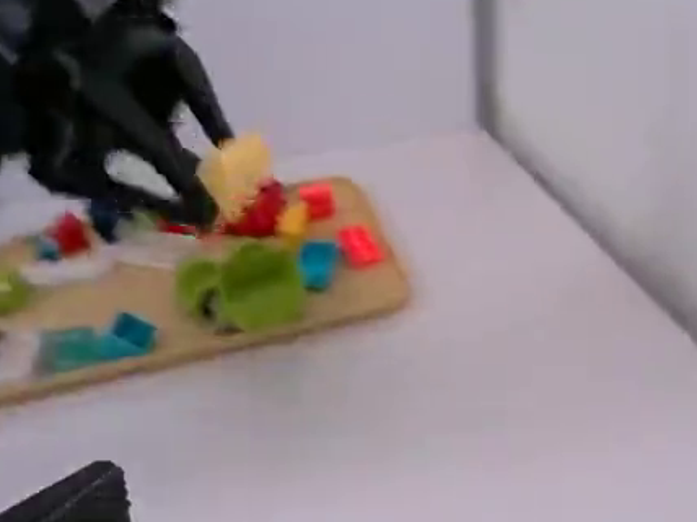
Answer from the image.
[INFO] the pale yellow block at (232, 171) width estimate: 3.5 cm
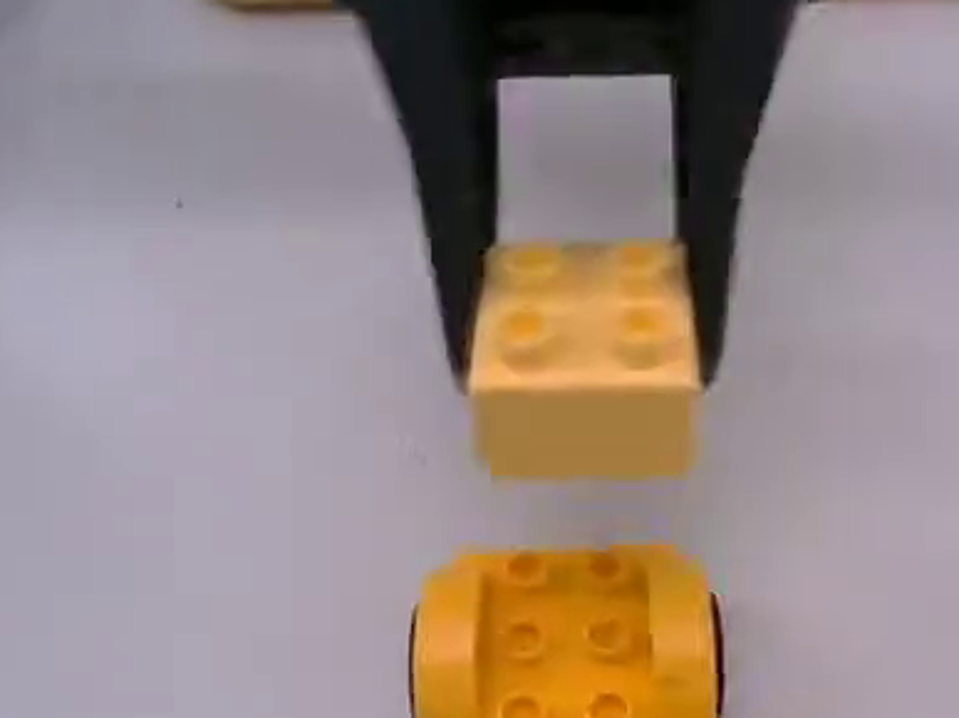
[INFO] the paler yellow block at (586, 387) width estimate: 3.2 cm
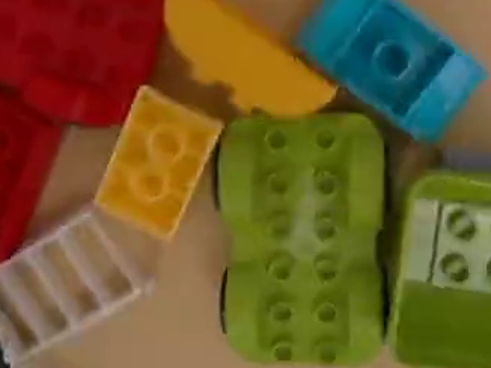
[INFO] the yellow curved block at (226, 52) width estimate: 2.1 cm
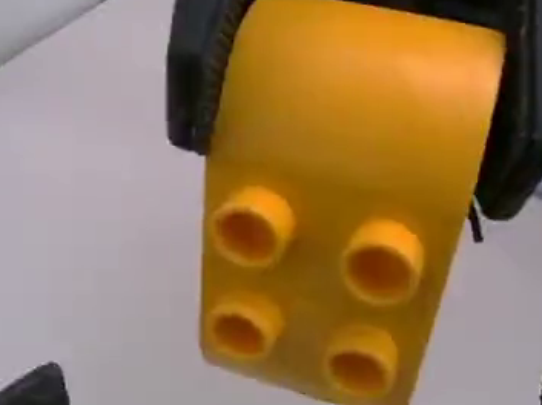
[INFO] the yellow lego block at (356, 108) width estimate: 3.0 cm
